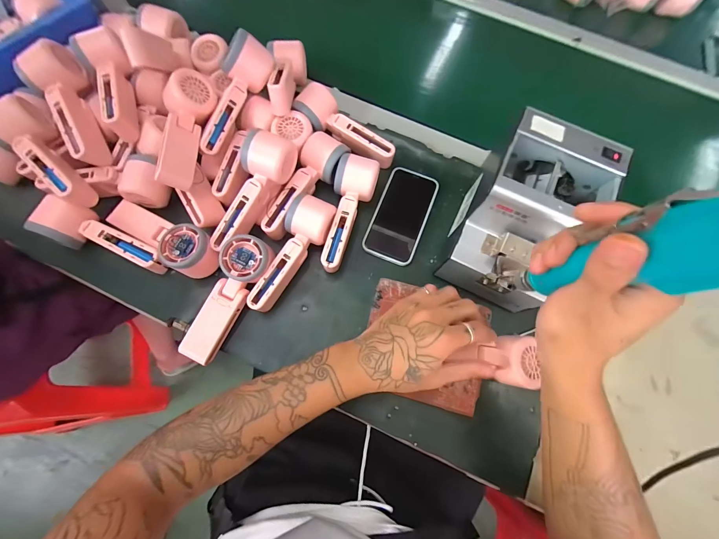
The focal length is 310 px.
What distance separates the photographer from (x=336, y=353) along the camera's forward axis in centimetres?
32.1

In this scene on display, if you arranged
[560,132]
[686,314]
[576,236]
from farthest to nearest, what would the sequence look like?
[686,314], [560,132], [576,236]

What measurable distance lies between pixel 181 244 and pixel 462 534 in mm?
581

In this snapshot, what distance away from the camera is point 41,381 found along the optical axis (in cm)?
62.0

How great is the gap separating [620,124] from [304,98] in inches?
47.80

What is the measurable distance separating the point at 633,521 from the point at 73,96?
742 millimetres

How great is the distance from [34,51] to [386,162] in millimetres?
455

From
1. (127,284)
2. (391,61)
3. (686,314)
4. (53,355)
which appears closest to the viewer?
(686,314)

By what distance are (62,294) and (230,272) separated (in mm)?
439

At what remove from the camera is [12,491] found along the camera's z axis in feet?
3.11

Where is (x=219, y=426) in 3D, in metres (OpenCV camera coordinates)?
(-0.133, 0.150, 0.292)

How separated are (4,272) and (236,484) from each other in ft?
1.86

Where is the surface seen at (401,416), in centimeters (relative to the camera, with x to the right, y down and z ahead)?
(5.3, 18.3, 38.2)

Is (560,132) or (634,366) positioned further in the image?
(634,366)

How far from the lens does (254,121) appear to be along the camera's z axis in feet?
1.45

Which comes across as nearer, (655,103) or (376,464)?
(376,464)

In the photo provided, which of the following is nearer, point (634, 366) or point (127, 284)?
point (634, 366)

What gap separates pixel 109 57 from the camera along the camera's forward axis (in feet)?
1.32

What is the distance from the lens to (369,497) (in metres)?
0.46

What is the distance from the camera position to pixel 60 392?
688mm

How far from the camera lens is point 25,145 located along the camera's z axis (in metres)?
0.37

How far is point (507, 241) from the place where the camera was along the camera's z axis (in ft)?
1.12

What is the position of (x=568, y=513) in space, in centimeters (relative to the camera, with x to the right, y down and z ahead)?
(18.0, 21.0, 26.4)
